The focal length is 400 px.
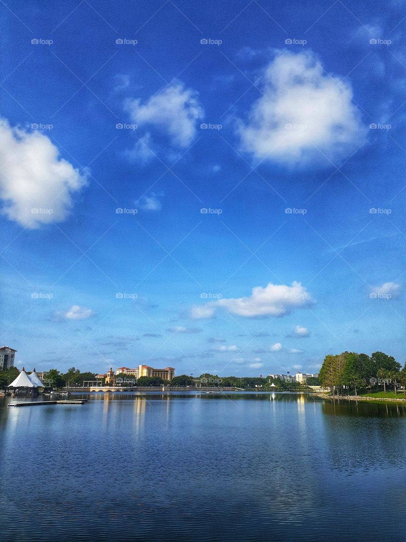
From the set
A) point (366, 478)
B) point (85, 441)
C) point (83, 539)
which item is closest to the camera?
point (83, 539)

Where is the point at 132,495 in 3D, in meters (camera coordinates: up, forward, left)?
(-14.44, 26.03, 4.53)

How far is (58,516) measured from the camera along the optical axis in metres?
22.0

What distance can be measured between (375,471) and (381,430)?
25.9 metres

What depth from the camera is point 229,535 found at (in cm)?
1953

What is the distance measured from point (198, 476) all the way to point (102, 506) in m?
9.33

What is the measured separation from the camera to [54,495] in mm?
25859

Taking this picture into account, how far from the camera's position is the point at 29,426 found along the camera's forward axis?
6131cm

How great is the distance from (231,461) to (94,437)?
22.1m

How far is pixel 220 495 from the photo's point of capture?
2608cm

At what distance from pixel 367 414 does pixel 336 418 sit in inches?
293

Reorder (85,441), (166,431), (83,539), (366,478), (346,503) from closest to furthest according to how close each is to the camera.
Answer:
(83,539) → (346,503) → (366,478) → (85,441) → (166,431)

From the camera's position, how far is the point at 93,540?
18.9 meters

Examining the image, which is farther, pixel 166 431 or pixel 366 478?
pixel 166 431

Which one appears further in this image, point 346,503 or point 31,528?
point 346,503

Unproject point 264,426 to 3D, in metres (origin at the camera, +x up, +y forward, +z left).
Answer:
(-25.02, 65.31, -9.93)

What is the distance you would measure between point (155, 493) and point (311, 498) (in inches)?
391

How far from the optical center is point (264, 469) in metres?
32.8

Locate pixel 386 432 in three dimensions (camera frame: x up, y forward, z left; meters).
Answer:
(-20.60, 51.66, -23.46)

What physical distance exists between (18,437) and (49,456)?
47.5 ft

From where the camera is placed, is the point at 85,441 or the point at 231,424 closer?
the point at 85,441

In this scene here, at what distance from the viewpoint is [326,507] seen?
76.9ft

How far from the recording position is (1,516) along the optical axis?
21.9 meters
